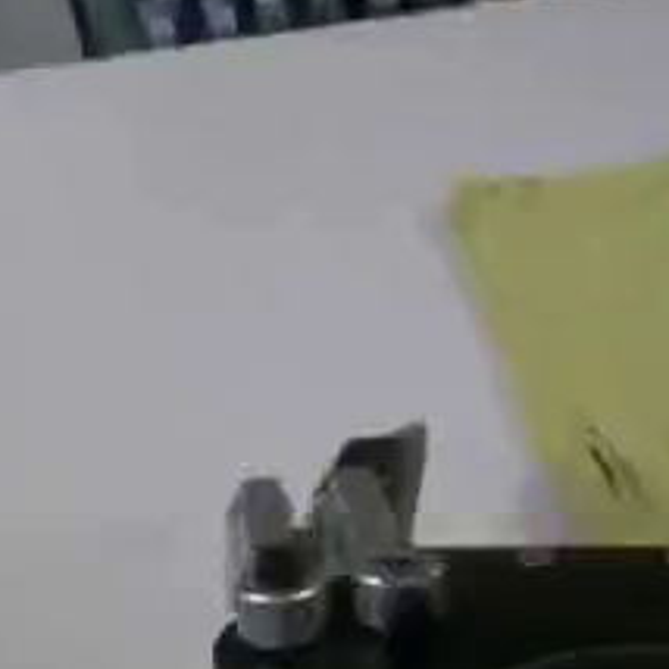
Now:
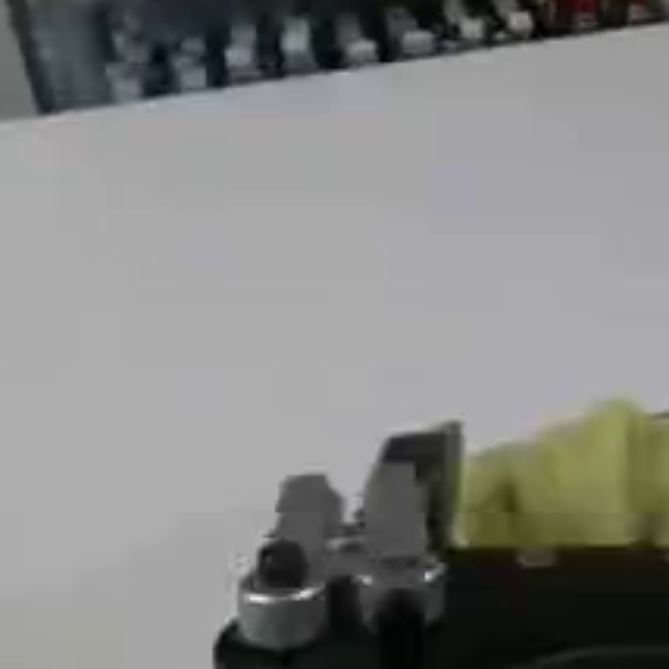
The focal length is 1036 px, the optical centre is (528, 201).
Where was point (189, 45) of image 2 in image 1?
out of view
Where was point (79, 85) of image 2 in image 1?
[112, 23]
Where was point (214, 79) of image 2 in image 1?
[241, 18]
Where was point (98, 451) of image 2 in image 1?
[233, 329]
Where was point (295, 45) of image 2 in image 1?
out of view
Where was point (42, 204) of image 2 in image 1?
[144, 132]
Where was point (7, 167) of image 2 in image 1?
[105, 99]
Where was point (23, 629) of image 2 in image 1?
[201, 452]
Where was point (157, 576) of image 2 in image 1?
[298, 417]
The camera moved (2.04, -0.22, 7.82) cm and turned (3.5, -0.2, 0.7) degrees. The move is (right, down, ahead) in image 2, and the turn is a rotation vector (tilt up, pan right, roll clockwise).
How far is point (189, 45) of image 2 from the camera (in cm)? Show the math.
Same point in image 1: out of view, so can't triangulate
Estimated depth ≈ 140.2 cm
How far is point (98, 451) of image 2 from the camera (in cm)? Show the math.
Same point in image 1: (233, 329)
Lens distortion: small
Corrected for the turn = (233, 329) rotated by (-3.5, 0.2, -0.7) degrees = (236, 397)
Parallax in x = 236 - 98 = 138 px
Pixels from centre = 236 - 528 = -292 px
Depth = (focal length × move right - pixels from centre × move ahead) / parallax = (1036 × 2.04 - (-292) × 7.82) / 138 = (2113.44 - (-2283.44)) / 138 = 4396.88 / 138 = 31.9 cm
